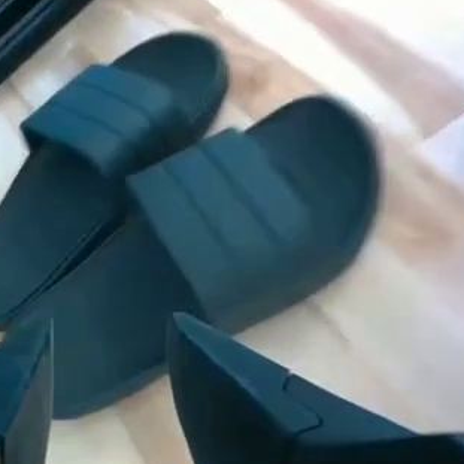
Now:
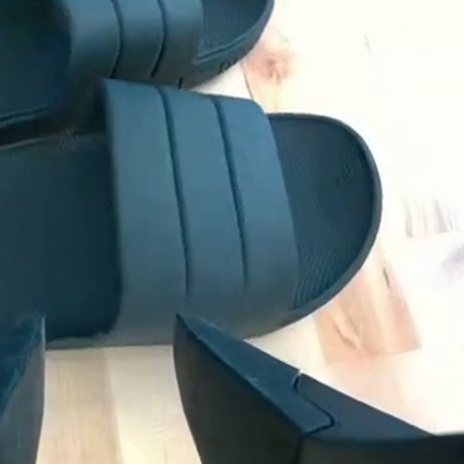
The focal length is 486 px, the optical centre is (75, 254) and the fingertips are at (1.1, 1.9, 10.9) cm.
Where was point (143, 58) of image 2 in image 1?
[151, 146]
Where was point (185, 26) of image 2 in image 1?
[162, 113]
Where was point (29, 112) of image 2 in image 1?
[101, 220]
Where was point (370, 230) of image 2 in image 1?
[372, 165]
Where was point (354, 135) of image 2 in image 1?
[325, 99]
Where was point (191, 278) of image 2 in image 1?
[240, 263]
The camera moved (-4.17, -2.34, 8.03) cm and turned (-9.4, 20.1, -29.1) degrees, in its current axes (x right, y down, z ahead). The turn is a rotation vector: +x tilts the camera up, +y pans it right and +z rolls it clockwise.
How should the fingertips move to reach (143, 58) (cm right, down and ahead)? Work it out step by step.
Same point in image 1: (151, 146)
Lens distortion: small
With the camera's turn undone = (151, 146) rotated by (9.4, -20.1, 29.1) degrees = (51, 73)
Disparity in x = 51 - 143 = -92 px
Pixels from centre = 51 - 75 = -24 px
Depth = (focal length * move right - pixels from centre * move ahead) / disparity = (486 * (-4.17) - (-24) * 8.03) / (-92) = (-2026.62 - (-192.72)) / (-92) = -1833.9 / (-92) = 19.9 cm
Right of the camera = (x - centre x) * depth / focal length = (143 - 75) * 19.9 / 486 = 2.8 cm
Down from the camera = (y - centre y) * depth / focal length = (58 - 254) * 19.9 / 486 = -8.0 cm
From the fingertips = (right, down, depth) - fingertips = (2.8, -8.0, 19.9) - (1.1, 1.9, 10.9) = (1.7, -9.9, 9.0) cm
Would closing now pinch that exact spot? no
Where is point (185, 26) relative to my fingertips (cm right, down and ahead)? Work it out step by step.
Same point in image 1: (162, 113)
Lens distortion: small
With the camera's turn undone = (162, 113) rotated by (9.4, -20.1, 29.1) degrees = (77, 50)
Disparity in x = 77 - 185 = -108 px
Pixels from centre = 77 - 75 = 2 px
Depth = (focal length * move right - pixels from centre * move ahead) / disparity = (486 * (-4.17) - 2 * 8.03) / (-108) = (-2026.62 - 16.06) / (-108) = -2042.68 / (-108) = 18.9 cm
Right of the camera = (x - centre x) * depth / focal length = (185 - 75) * 18.9 / 486 = 4.3 cm
Down from the camera = (y - centre y) * depth / focal length = (26 - 254) * 18.9 / 486 = -8.9 cm
From the fingertips = (right, down, depth) - fingertips = (4.3, -8.9, 18.9) - (1.1, 1.9, 10.9) = (3.2, -10.8, 8.0) cm
Would closing now pinch that exact spot? no
